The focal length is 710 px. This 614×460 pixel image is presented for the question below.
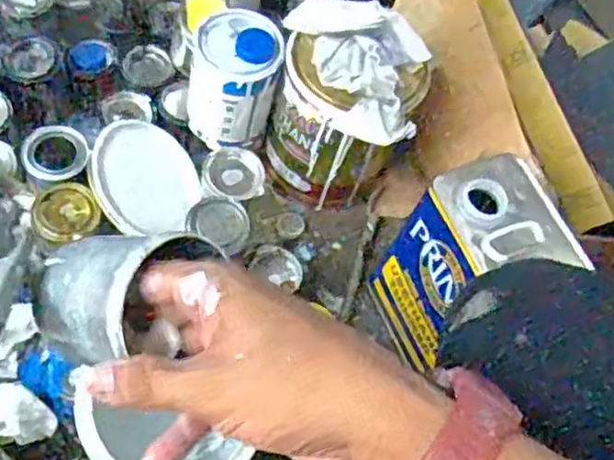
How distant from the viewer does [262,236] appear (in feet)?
3.047

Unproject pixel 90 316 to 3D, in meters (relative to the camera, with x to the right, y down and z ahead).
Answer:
(-0.106, 0.043, 0.339)

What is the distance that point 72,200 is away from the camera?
0.744 m

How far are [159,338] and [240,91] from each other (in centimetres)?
48.0

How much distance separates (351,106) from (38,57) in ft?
1.340

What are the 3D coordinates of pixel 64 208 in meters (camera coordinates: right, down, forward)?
(-0.260, -0.023, 0.741)

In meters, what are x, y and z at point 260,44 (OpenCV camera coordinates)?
(-0.053, -0.210, 0.803)

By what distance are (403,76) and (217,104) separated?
8.46 inches

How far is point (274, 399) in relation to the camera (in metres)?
0.285

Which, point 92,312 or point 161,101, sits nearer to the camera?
point 92,312

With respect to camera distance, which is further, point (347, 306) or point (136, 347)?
point (347, 306)

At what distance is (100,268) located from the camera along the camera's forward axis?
0.349m

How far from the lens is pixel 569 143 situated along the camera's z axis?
0.778 meters

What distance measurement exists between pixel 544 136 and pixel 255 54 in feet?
1.073

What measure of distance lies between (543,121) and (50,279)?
594 mm

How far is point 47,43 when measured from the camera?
0.882 meters

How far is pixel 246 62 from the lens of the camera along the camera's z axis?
2.596ft

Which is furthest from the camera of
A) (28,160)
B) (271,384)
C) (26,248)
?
(28,160)

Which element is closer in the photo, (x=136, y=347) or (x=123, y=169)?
(x=136, y=347)

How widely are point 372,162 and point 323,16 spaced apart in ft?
0.769

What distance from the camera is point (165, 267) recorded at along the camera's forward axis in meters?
0.333

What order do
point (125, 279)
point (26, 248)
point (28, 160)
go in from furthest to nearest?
1. point (28, 160)
2. point (26, 248)
3. point (125, 279)

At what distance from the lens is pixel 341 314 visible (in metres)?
0.884
